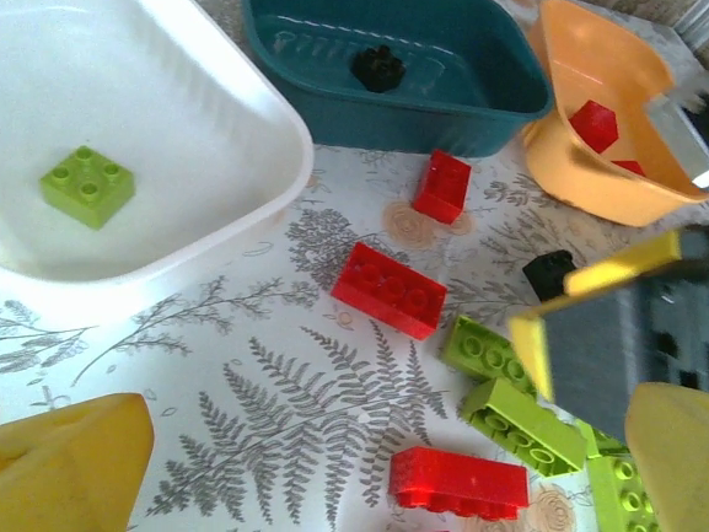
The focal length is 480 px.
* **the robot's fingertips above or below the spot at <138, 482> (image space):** above
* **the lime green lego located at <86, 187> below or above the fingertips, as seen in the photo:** above
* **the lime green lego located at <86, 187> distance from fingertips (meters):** 0.22
